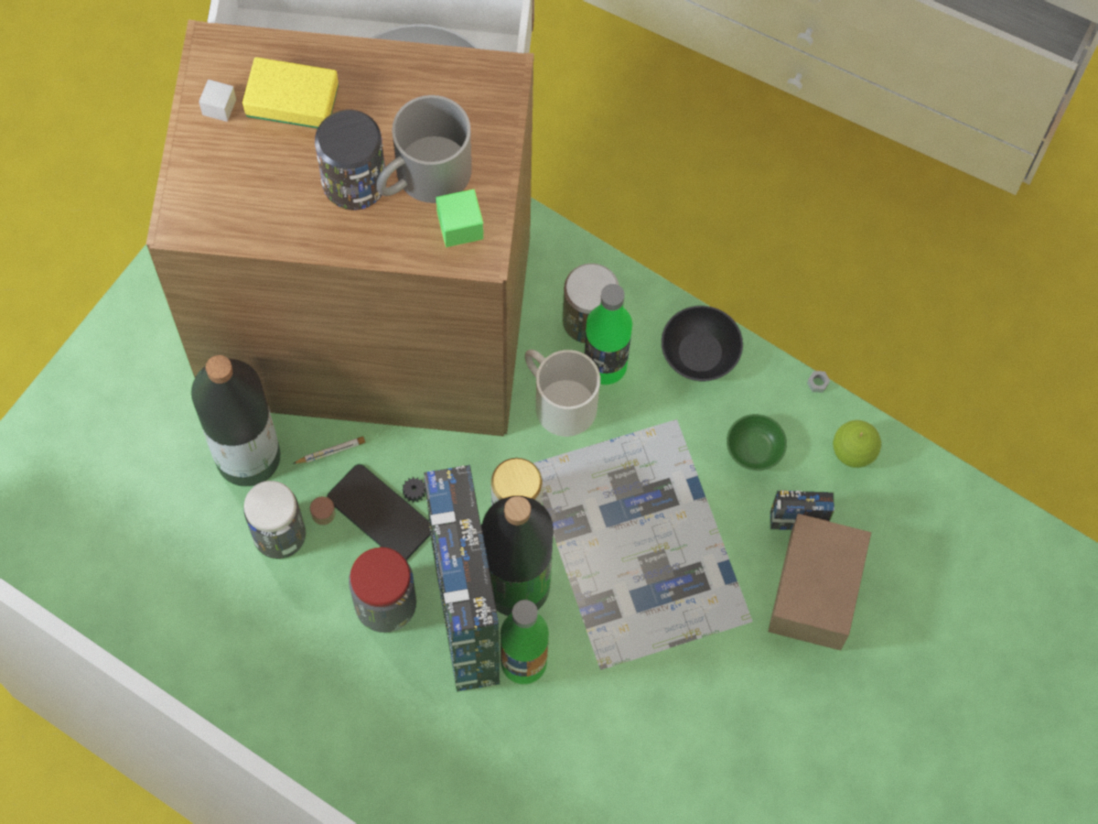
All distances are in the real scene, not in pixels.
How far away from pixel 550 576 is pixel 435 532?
25.5 centimetres

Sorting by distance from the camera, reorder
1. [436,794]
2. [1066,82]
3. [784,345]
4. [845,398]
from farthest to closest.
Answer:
[784,345]
[1066,82]
[845,398]
[436,794]

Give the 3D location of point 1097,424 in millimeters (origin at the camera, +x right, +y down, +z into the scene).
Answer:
(959, 22, 3782)

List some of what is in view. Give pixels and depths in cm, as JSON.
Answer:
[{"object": "can", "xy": [583, 297], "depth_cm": 286.3}, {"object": "cube", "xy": [218, 100], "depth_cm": 249.1}]

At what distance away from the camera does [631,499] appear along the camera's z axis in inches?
113.28

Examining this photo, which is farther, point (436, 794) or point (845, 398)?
point (845, 398)

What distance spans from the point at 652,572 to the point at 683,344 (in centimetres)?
32.7

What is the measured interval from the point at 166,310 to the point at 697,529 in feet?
2.576

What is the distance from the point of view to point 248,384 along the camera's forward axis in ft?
8.693

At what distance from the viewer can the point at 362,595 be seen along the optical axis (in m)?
2.691

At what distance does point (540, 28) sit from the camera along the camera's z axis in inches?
159.55

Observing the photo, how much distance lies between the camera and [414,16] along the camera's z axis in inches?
107.54

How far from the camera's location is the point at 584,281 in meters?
2.871

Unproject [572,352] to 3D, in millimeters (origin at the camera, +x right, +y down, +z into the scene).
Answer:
(31, -79, 2842)

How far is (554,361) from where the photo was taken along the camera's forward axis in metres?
2.861

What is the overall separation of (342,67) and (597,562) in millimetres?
741

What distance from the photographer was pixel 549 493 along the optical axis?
113.33 inches

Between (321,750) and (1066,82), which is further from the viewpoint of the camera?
(1066,82)
